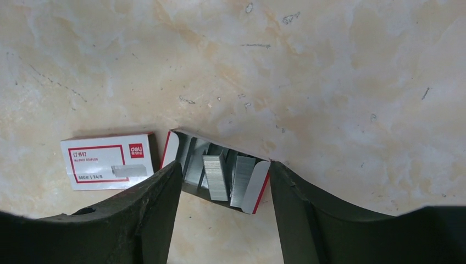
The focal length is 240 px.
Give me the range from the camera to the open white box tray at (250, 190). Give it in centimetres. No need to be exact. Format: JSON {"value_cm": 16}
